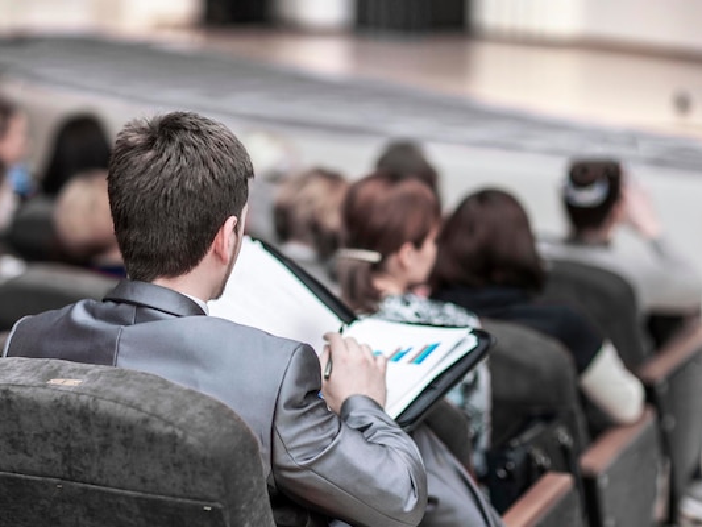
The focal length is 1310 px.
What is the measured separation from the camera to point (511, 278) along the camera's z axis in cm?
294

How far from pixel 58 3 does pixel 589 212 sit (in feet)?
31.0

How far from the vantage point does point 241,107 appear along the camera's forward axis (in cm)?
706

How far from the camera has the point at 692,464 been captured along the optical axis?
372 centimetres

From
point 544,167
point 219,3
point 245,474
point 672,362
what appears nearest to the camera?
point 245,474

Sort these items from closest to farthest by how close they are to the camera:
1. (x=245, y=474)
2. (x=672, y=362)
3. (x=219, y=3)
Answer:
1. (x=245, y=474)
2. (x=672, y=362)
3. (x=219, y=3)

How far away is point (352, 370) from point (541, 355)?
0.98 metres

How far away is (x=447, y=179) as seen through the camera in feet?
18.9

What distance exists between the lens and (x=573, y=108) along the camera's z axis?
6.70 meters

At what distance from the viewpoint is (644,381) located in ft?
11.1

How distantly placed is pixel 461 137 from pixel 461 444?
404cm

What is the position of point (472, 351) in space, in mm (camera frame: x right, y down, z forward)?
(173, 125, 1870)

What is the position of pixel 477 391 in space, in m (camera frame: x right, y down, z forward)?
(0.24, 0.25, 2.52)

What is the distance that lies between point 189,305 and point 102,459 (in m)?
0.26

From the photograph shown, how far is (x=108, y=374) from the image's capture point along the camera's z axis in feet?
4.89

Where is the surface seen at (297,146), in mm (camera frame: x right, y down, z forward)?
(-252, -543, 6101)

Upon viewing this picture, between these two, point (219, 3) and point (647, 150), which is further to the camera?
point (219, 3)

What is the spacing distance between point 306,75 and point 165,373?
688 cm

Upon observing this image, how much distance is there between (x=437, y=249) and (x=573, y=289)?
0.52m

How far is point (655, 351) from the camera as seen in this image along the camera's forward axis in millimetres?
4013

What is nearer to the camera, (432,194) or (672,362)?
(432,194)

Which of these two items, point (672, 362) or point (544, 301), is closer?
point (544, 301)

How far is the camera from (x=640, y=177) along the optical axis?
5299 millimetres
